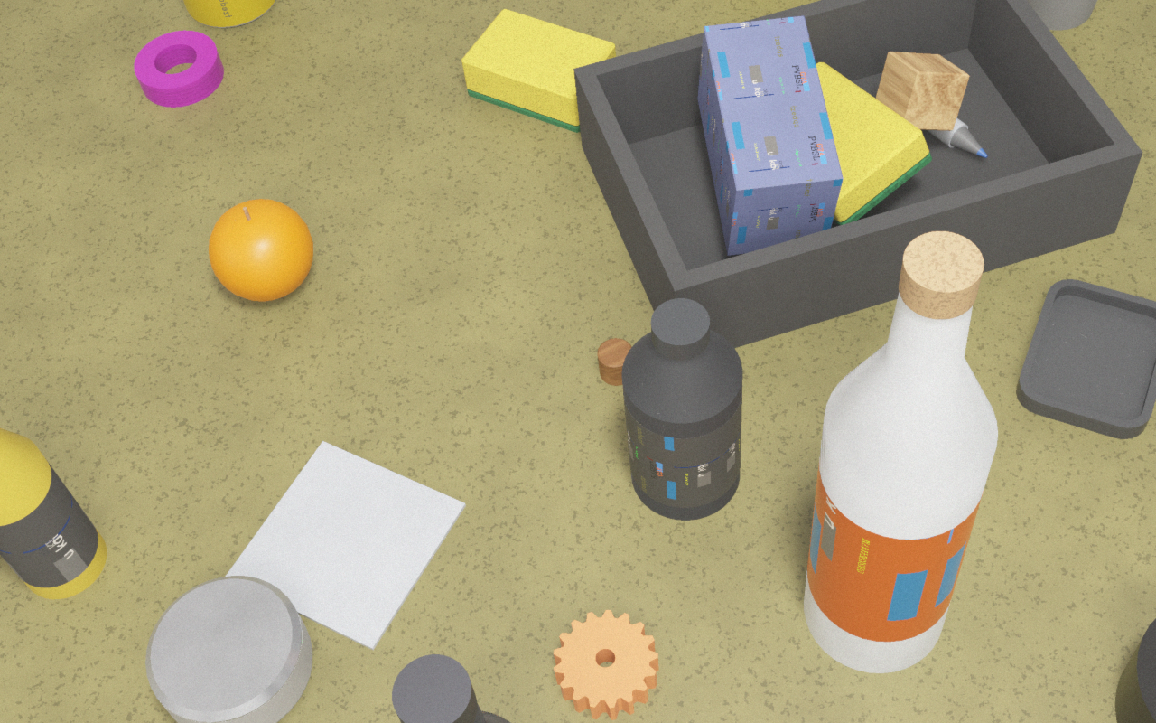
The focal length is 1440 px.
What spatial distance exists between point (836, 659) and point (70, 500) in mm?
432

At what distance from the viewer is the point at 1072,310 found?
89.3cm

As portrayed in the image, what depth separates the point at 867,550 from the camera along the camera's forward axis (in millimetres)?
666

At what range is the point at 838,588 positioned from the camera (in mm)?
713

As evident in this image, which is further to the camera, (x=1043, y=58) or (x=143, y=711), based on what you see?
(x=1043, y=58)

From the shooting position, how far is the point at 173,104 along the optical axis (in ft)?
3.494

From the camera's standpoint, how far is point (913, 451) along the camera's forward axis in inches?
23.85

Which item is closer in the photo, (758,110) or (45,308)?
(758,110)

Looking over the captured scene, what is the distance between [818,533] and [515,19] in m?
0.501

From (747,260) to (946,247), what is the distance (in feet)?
0.974

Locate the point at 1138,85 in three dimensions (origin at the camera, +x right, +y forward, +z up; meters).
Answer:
(0.392, 1.003, 0.193)

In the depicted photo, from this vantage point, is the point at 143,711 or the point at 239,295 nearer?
the point at 143,711

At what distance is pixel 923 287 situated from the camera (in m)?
0.541

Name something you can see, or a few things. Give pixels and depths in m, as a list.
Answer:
- sponge (532, 67): 1.010 m
- bottle (901, 471): 0.612 m

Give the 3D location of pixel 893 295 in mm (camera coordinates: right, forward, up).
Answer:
(200, 908, 42)

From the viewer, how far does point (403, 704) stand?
1.754ft

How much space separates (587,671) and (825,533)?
160 millimetres

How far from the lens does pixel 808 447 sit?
2.802 feet
